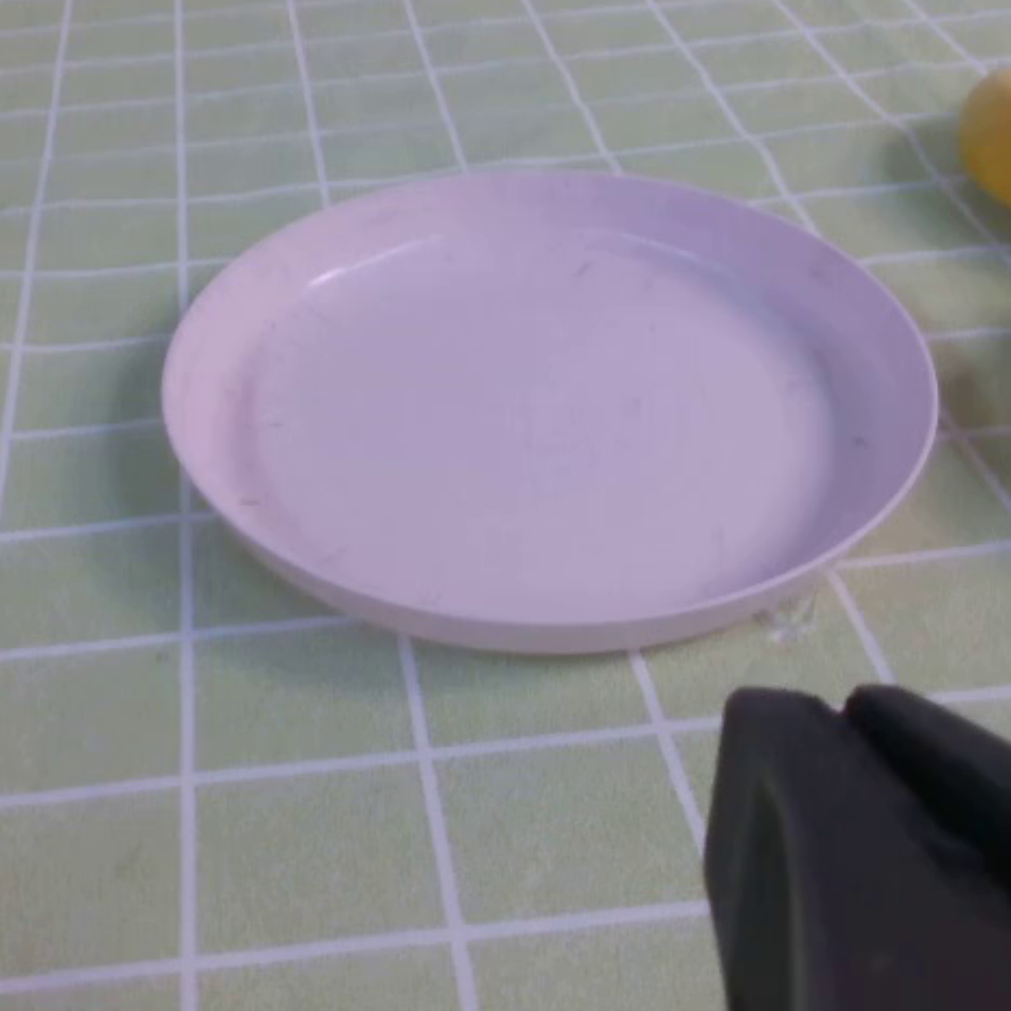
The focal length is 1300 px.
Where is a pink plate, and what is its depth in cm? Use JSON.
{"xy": [536, 411], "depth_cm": 32.7}
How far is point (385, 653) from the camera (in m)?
0.276
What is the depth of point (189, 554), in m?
0.304
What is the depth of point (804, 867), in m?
0.083
